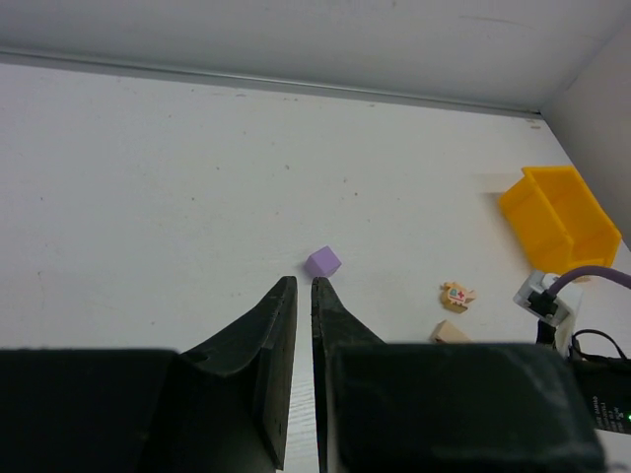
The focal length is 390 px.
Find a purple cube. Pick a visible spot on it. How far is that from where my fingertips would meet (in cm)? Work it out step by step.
Where the fingertips would meet: at (302, 284), depth ≈ 14.9 cm
Purple cube: at (322, 263), depth ≈ 43.6 cm
Forward = object depth - fingertip depth = 43.6 - 14.9 = 28.7 cm
Right of the fingertips ≈ 1.1 cm
Down from the fingertips ≈ 0.8 cm
Total distance = sqrt(forward^2 + right^2 + down^2) = sqrt(28.7^2 + 1.1^2 + 0.8^2) = 28.7 cm
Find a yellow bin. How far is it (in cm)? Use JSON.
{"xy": [564, 231], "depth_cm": 53.5}
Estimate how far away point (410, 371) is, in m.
0.033
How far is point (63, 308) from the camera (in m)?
0.362
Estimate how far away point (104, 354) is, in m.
0.034
